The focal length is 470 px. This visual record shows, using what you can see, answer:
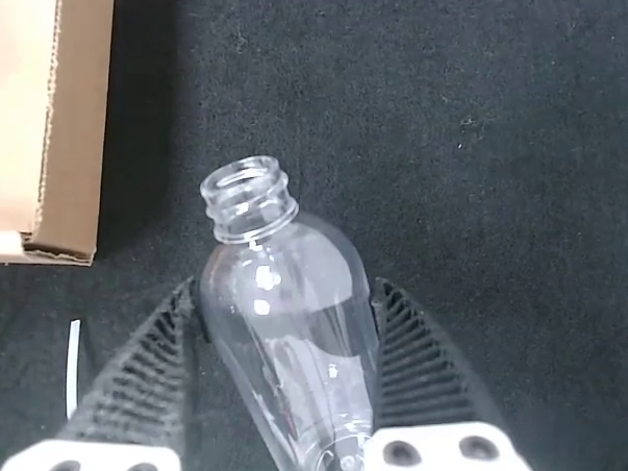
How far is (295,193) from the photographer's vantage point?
18.9 cm

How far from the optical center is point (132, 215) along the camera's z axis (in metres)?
0.187

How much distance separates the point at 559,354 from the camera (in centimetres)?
18.4

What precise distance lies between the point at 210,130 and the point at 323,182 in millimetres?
51

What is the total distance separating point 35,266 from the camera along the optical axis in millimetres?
184

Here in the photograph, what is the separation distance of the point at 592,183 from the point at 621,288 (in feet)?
0.139

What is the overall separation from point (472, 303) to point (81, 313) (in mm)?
151

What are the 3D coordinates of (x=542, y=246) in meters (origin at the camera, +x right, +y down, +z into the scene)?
(0.090, 0.004, 0.189)

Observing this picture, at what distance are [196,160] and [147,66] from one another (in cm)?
4.6

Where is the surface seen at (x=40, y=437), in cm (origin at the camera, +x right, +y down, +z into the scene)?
(-10.3, 7.6, 17.6)

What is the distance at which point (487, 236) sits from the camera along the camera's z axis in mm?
189

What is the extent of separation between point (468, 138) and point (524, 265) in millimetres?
55

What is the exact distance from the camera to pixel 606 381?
0.603ft

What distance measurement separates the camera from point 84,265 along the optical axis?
17.7cm

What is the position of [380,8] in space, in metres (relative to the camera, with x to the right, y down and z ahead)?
(0.028, -0.095, 0.200)

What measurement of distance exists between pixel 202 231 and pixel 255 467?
0.299 ft

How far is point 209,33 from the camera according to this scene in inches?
7.77

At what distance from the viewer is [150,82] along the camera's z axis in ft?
0.637
